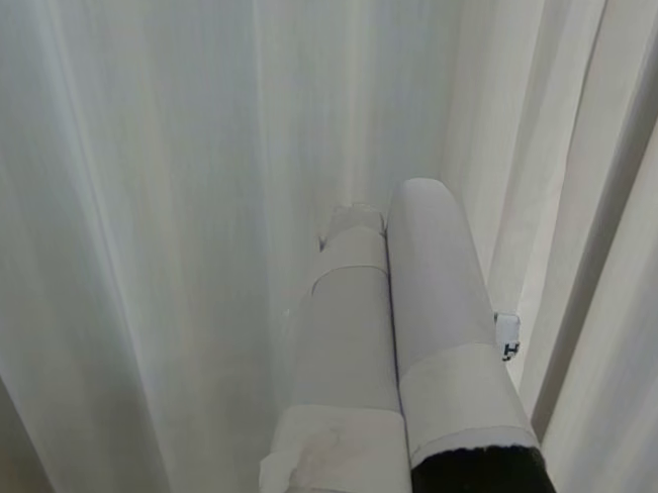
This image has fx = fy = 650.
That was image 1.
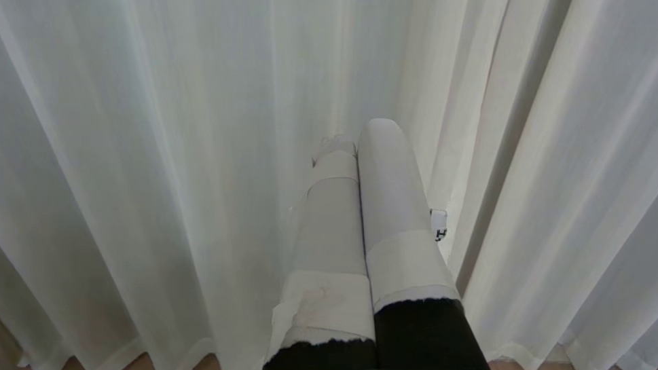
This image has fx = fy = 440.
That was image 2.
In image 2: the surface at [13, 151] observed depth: 0.691 m
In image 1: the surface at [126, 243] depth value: 0.634 m
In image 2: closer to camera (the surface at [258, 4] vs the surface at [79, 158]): The surface at [258, 4]
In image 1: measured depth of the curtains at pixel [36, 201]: 0.666 m
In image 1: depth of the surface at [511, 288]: 0.639 m
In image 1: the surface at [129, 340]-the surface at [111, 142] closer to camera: The surface at [111, 142]
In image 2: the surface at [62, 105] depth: 0.621 m
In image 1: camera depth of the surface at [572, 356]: 0.800 m
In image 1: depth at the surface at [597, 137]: 0.588 m
